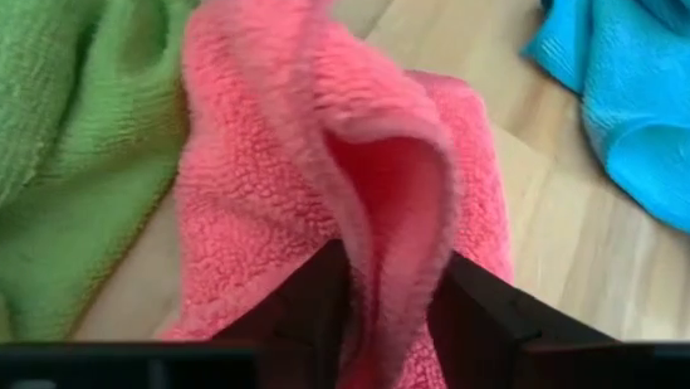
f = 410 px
Which object lies further away from the lens, the spot at pixel [50, 116] or the spot at pixel [493, 111]?
Answer: spot at pixel [493, 111]
Is the spot at pixel [68, 82] nearer than 0.17 m to the camera or not? (Y/N)
Answer: Y
How much distance separates the camera from the spot at pixel [89, 222], in metres? Roughly is fine. Digits only.
Answer: 0.11
For this image, determine the depth of the spot at pixel [475, 242]. In metres, please. Roughly is fine. Digits only.
Answer: 0.12
Say the depth of the spot at pixel [253, 141]. In metres, please. Roughly is fine. Digits only.
Answer: 0.10
How far off is the spot at pixel [150, 150] from the spot at pixel [493, 111], in metres? Roughly is fine. Digits only.
Answer: 0.13
